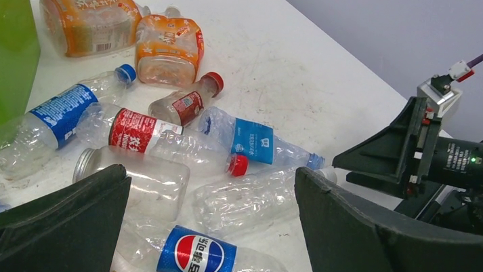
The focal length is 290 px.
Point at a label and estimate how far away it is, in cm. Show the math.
Position in the image: (198, 256)
Edges: (164, 247), (231, 271)
Apparent size = √((231 − 164)² + (271 − 247)²) = 71 px
Physical size ≈ 7.5 cm
Distance = focal length × physical size / apparent size = 290 × 7.5 / 71 = 30.6 cm
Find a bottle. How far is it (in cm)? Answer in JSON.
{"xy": [17, 148], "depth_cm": 34.0}
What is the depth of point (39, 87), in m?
0.452
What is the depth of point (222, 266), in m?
0.307
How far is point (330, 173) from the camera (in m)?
0.450
